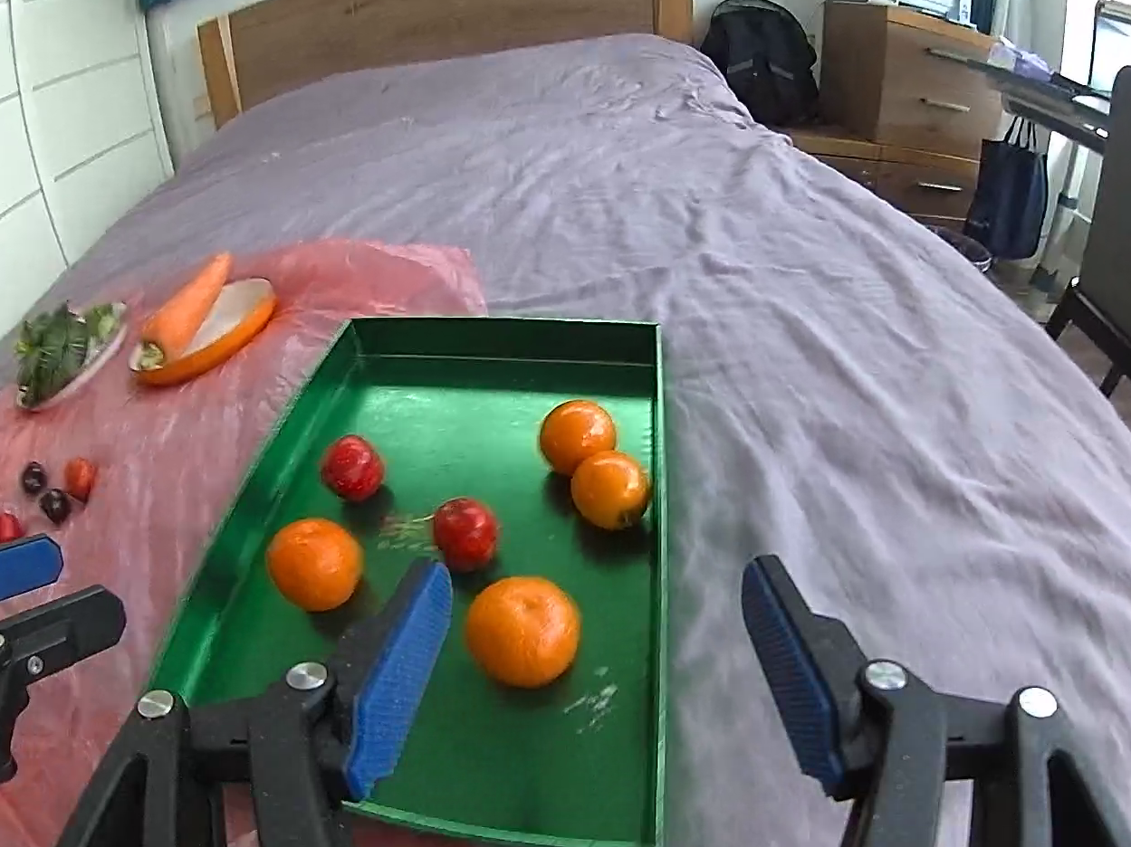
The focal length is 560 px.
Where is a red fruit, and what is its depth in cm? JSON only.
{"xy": [464, 525], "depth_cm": 24.2}
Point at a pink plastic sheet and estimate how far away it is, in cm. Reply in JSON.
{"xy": [171, 452], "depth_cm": 30.9}
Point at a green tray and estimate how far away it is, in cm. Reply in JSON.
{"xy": [559, 766], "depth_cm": 18.6}
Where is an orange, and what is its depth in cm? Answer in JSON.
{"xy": [523, 627], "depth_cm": 19.8}
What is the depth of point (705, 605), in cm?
23.4
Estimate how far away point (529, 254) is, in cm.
50.8
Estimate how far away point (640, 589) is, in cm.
24.6
